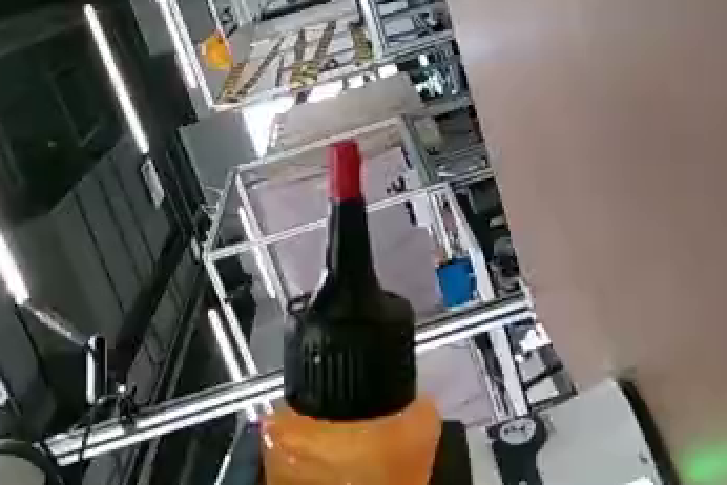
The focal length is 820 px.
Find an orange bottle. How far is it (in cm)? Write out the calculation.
Location: (347, 448)
Edges: (286, 405), (431, 405)
Size in pixels = 431 - 286 = 145 px
Real size ~ 2.4 cm
Distance = focal length * real size / size in pixels = 820 * 2.4 / 145 = 13.6 cm
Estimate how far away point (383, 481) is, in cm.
12.4
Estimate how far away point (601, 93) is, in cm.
59.1
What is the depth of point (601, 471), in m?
0.748
